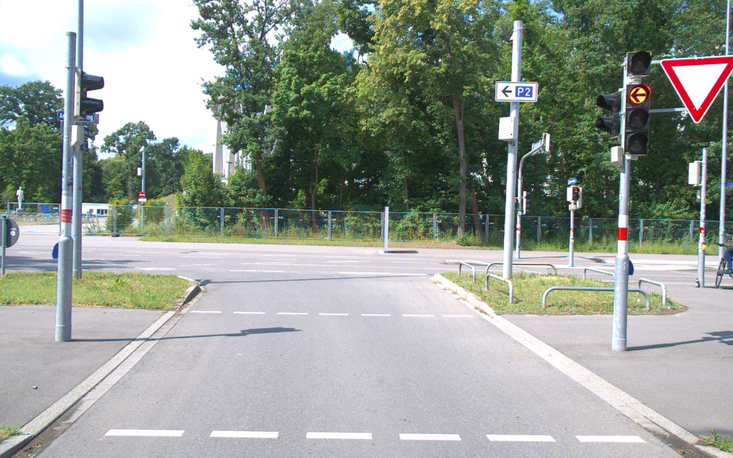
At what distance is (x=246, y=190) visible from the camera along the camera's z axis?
43.8 metres

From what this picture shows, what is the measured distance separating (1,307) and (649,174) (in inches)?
1908

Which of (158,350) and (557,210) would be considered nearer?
(158,350)

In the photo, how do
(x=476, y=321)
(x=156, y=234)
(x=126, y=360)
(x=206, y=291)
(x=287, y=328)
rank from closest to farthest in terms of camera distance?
(x=126, y=360)
(x=287, y=328)
(x=476, y=321)
(x=206, y=291)
(x=156, y=234)

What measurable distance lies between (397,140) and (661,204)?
61.7ft

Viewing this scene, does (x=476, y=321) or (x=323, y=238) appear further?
(x=323, y=238)

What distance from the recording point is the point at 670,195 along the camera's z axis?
44.1 m

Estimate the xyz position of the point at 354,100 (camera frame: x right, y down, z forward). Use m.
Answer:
(-0.81, -8.36, 42.83)

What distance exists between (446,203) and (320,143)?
11.2 metres

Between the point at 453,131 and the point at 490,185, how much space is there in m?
4.80

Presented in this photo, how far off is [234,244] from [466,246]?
46.1 feet

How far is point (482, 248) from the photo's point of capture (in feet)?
125

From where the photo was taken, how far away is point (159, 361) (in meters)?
6.73

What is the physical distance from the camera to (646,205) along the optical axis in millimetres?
43827

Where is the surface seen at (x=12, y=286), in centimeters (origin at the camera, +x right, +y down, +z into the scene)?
(-652, 101, 1163)

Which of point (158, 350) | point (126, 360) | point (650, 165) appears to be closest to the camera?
point (126, 360)

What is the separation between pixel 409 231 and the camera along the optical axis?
1658 inches

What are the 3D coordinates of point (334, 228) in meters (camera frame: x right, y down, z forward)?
(-2.17, -0.06, 42.57)

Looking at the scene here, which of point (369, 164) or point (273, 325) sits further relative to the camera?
point (369, 164)

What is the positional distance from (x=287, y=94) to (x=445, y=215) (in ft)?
42.6

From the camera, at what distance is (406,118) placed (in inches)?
1453

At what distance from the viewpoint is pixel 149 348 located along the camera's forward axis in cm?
735

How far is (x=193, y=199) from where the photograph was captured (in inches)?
1674
